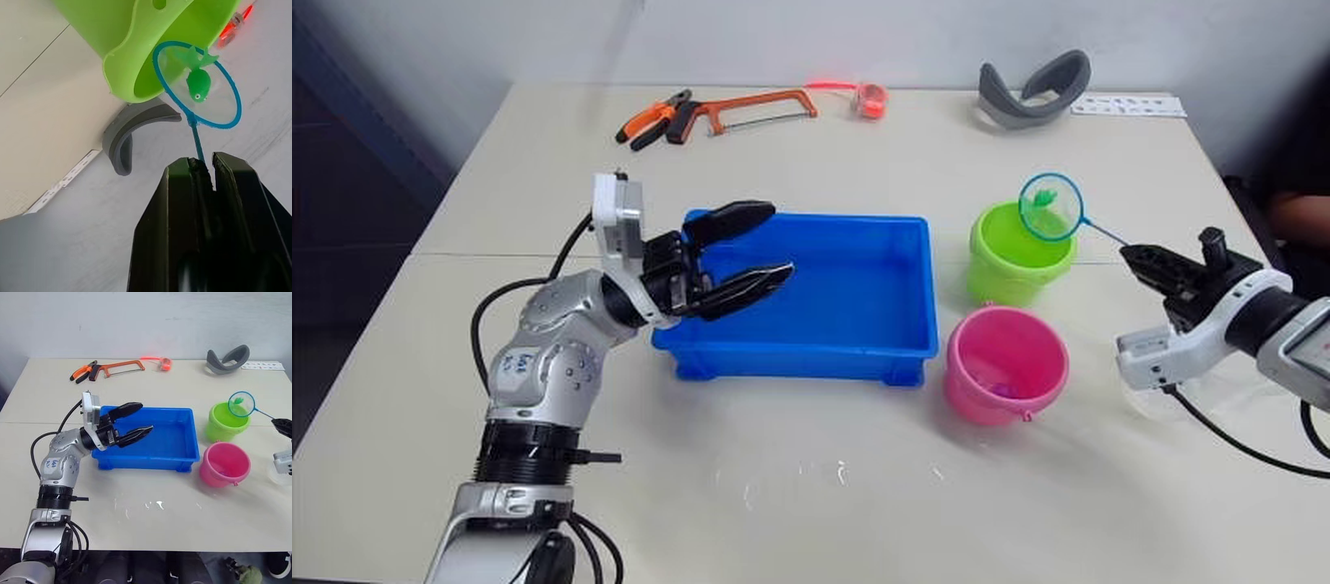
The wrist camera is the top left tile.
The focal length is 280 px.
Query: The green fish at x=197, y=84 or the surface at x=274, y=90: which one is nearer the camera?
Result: green fish at x=197, y=84
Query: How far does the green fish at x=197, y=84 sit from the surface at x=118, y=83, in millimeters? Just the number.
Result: 46
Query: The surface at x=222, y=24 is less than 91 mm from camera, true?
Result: no
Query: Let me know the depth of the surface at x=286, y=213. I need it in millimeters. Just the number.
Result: 64
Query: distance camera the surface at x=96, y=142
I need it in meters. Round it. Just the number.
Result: 0.59
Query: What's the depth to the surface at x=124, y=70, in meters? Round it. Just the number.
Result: 0.16
